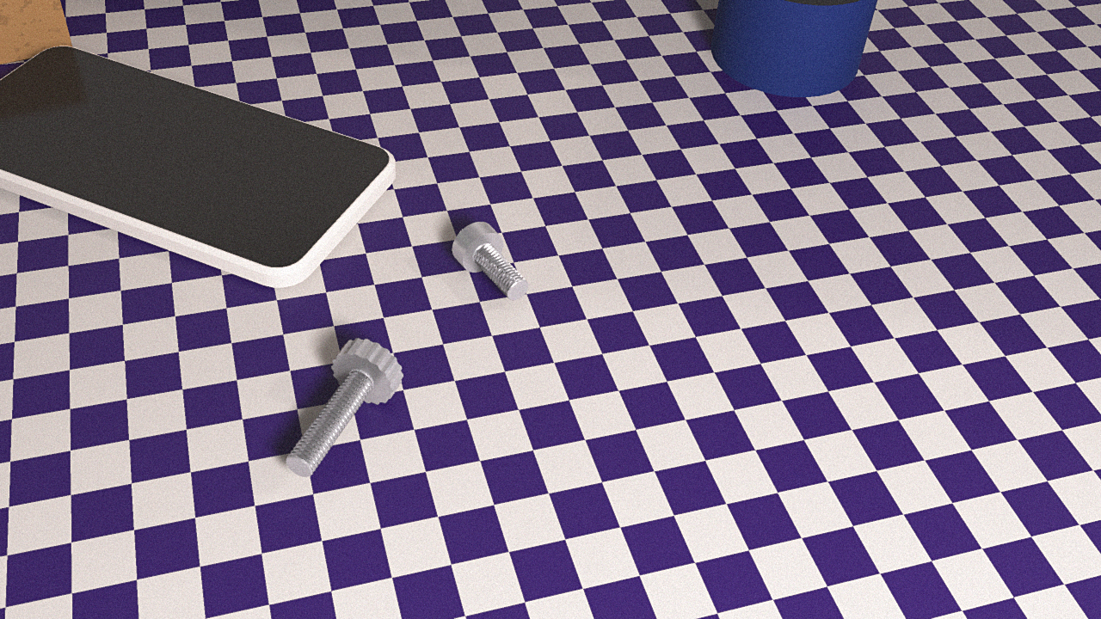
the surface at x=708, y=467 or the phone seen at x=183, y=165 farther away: the phone seen at x=183, y=165
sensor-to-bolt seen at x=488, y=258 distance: 36.1 cm
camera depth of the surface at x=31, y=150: 39.1 cm
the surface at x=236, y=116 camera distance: 41.1 cm
